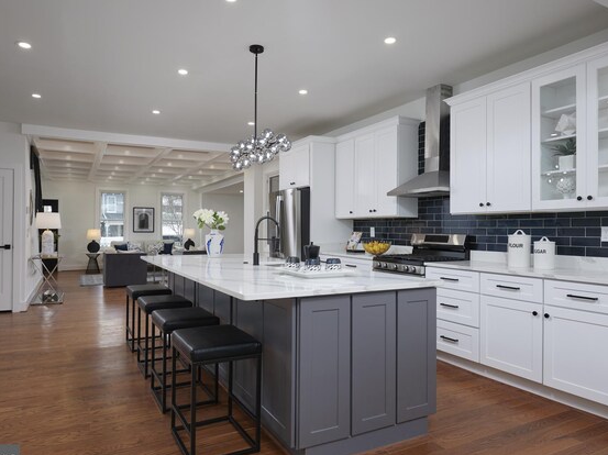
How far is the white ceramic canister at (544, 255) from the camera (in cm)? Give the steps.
Endpoints: (544, 236), (544, 271)
True span ≈ 26.6 cm
Apparent span = 271 - 236 = 35 px
Focal length ≈ 430 px
Distance = focal length · true span / apparent span = 430 · 26.6 / 35 = 326.8 cm
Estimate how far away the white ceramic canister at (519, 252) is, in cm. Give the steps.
Endpoints: (519, 229), (518, 269)
True span ≈ 32.6 cm
Apparent span = √((519 - 518)² + (269 - 229)²) = 40 px
Distance = focal length · true span / apparent span = 430 · 32.6 / 40 = 350.4 cm
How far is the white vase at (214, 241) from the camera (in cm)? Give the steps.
Endpoints: (214, 229), (214, 256)
True span ≈ 26.6 cm
Apparent span = 256 - 229 = 27 px
Distance = focal length · true span / apparent span = 430 · 26.6 / 27 = 423.6 cm
